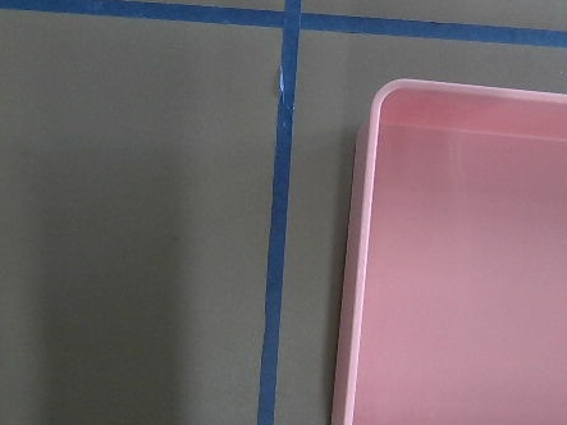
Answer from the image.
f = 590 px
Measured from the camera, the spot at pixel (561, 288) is 37.3 centimeters away.
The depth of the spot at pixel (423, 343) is 37.3 centimeters.
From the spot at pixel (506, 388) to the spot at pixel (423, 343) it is 6.0 centimeters.
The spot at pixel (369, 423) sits 37.6 centimeters from the camera.
